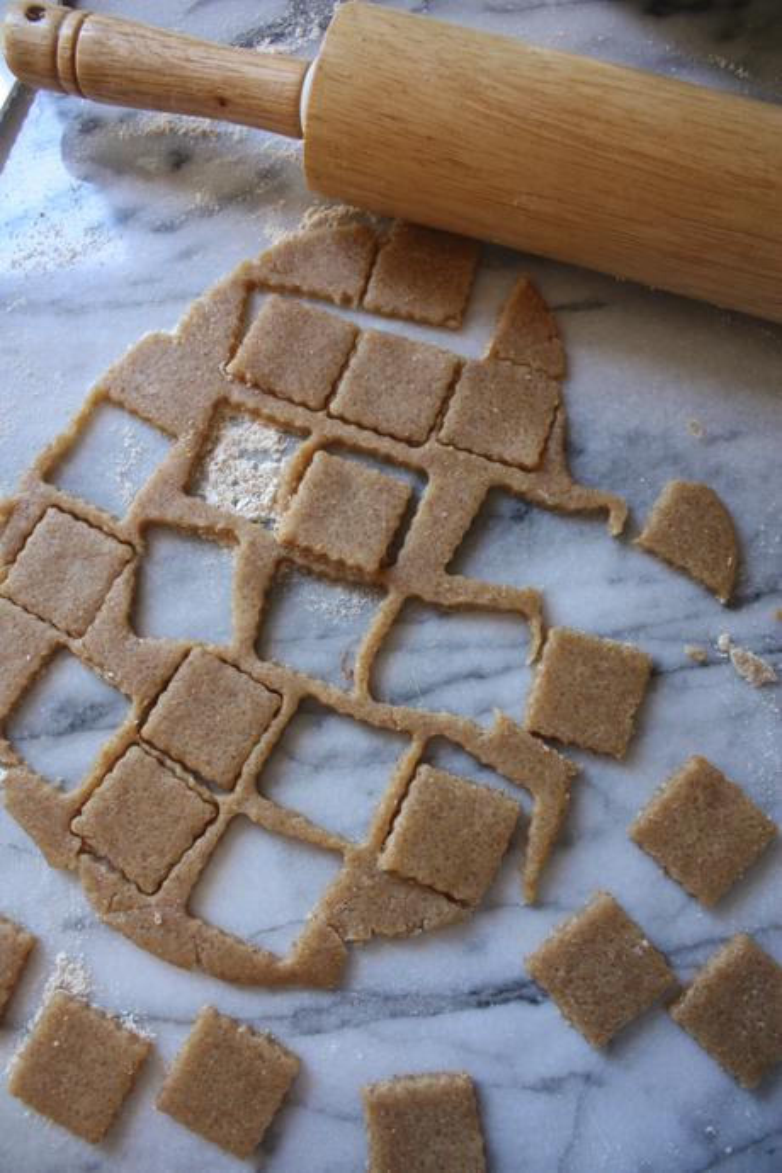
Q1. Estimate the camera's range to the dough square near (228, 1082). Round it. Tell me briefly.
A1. Roughly 68 centimetres.

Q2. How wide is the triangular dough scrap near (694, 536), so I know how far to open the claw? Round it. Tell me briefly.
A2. Something like 3 centimetres.

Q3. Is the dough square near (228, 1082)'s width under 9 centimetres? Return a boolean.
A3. True

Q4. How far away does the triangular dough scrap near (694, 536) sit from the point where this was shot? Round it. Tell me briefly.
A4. Somewhere near 72 centimetres.

